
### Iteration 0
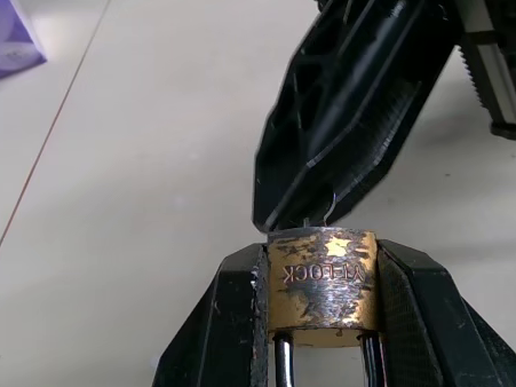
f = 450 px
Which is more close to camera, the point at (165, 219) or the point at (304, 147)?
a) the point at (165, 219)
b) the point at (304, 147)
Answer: b
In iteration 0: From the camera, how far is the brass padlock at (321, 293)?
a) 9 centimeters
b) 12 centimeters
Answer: a

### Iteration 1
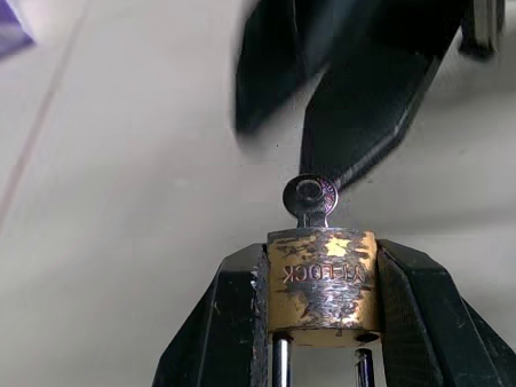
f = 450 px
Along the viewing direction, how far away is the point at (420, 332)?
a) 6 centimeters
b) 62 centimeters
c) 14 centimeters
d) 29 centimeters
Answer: a
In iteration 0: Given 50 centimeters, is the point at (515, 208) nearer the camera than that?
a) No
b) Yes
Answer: b
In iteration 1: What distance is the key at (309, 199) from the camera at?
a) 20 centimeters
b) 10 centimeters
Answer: b
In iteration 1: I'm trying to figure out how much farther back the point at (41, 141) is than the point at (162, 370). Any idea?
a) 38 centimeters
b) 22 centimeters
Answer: b
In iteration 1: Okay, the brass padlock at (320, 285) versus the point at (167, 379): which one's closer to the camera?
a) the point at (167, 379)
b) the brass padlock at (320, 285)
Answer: a
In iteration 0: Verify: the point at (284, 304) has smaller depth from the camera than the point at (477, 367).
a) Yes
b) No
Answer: b
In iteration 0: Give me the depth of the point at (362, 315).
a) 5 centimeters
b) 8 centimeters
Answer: b
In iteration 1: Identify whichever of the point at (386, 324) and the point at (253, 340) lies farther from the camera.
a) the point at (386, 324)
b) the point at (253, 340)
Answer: a
